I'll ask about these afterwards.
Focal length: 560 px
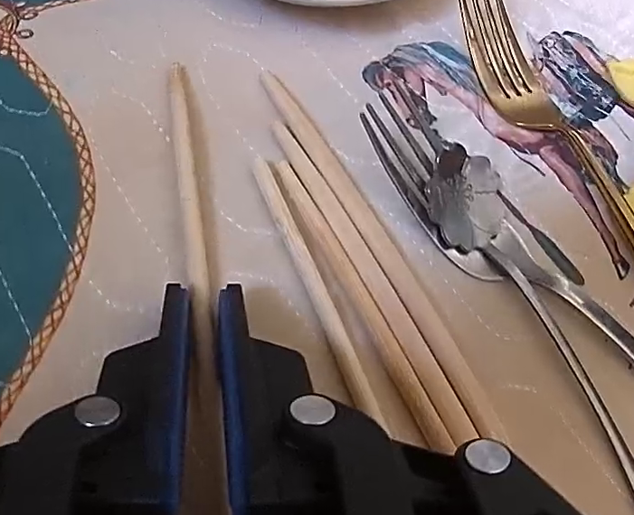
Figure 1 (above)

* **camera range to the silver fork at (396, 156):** 16.0 cm
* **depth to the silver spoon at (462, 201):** 15.4 cm
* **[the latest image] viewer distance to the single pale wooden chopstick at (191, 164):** 14.4 cm
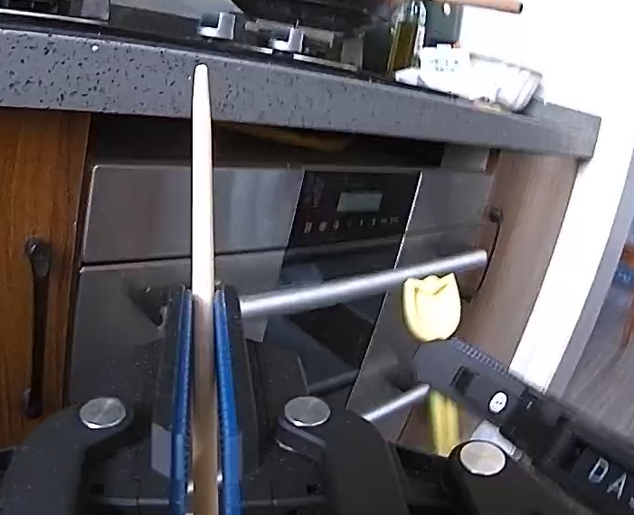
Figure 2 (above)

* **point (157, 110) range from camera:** 33.1 cm
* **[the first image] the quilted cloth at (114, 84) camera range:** 15.0 cm
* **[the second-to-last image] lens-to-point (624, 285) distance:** 15.5 cm
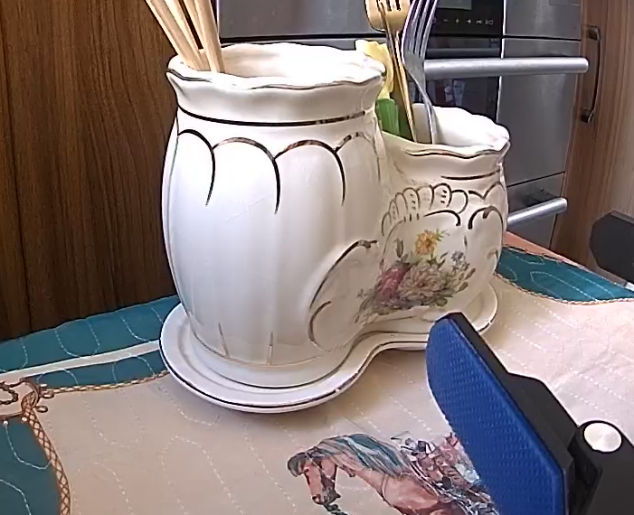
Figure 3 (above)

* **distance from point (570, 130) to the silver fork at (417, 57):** 61.9 cm
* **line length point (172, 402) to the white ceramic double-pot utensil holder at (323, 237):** 11.3 cm
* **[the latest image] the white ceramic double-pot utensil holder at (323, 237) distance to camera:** 19.7 cm
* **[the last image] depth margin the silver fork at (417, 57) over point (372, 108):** 9.2 cm
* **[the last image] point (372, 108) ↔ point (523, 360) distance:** 17.1 cm
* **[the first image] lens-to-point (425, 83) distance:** 17.5 cm
